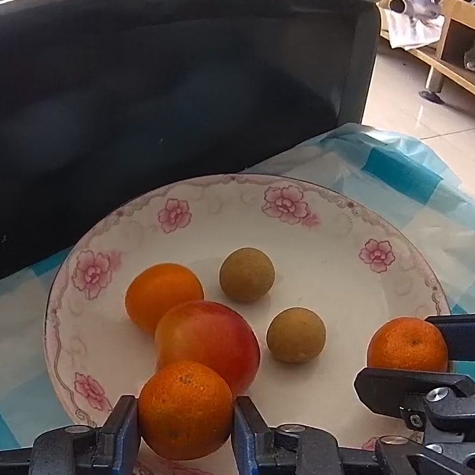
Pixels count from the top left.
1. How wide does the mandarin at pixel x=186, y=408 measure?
1.1 inches
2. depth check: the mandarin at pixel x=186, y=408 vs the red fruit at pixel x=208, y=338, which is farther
the red fruit
